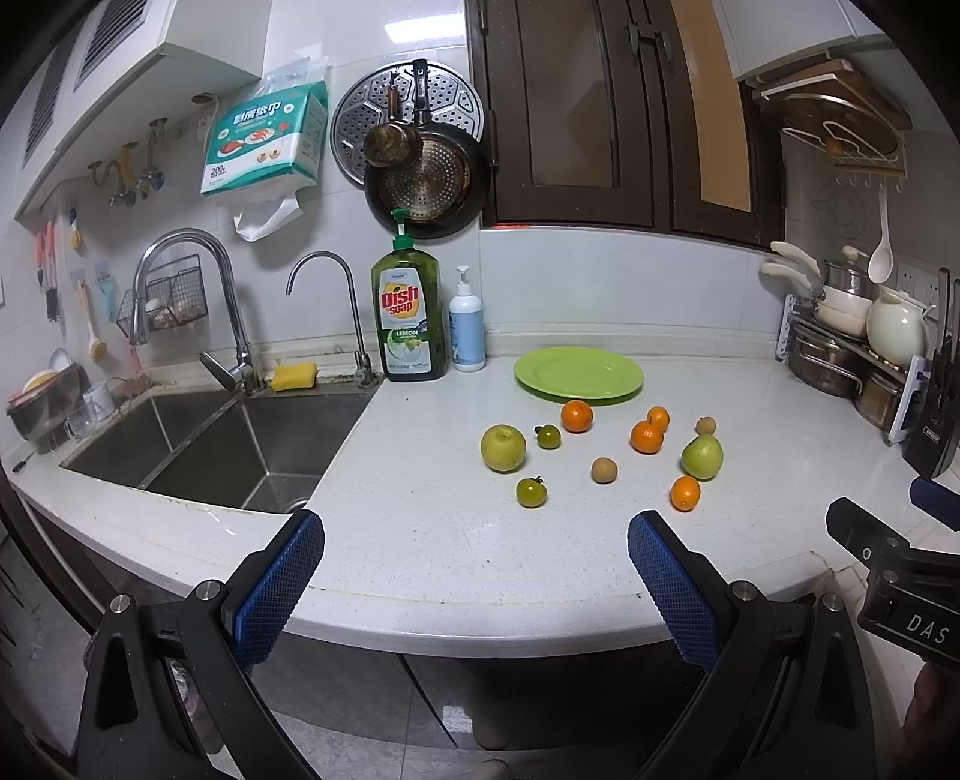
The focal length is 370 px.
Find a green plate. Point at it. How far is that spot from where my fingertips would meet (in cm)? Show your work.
Where the fingertips would meet: at (474, 503), depth ≈ 13.1 cm
Green plate: at (564, 372), depth ≈ 63.1 cm
Forward = object depth - fingertip depth = 63.1 - 13.1 = 50.0 cm
Right of the fingertips ≈ 15.7 cm
Down from the fingertips ≈ -9.7 cm
Straight-line distance = √(forward² + right² + down²) = √(50.0² + 15.7² + (-9.7)²) = 53.3 cm
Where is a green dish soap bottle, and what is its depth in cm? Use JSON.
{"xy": [408, 304], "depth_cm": 57.0}
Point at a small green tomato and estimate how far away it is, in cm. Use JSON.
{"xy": [531, 494], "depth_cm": 33.8}
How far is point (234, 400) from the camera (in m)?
0.661
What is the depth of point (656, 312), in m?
0.679
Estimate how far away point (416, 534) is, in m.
0.322
